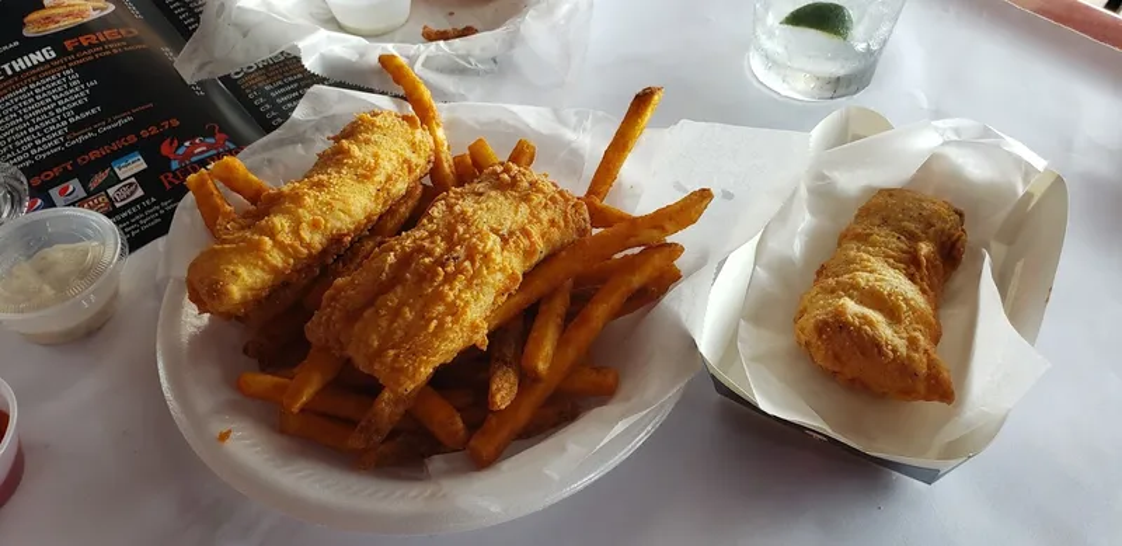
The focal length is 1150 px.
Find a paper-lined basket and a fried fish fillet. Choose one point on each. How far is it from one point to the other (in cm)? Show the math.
Paper-lined basket: pixel (965, 310), depth ≈ 50.4 cm
Fried fish fillet: pixel (446, 277), depth ≈ 42.7 cm
Offset in the image plane ≈ 21.9 cm
Depth offset = 50.4 − 42.7 = 7.7 cm
Total distance = √(offset in the image plane² + depth offset²) = √(21.9² + 7.7²) = 23.2 cm
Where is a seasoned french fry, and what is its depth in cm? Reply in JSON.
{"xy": [602, 251], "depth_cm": 46.6}
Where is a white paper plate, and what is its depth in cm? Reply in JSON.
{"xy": [320, 468], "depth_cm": 43.3}
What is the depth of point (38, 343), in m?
0.507
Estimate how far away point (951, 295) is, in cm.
51.4
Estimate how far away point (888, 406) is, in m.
0.471
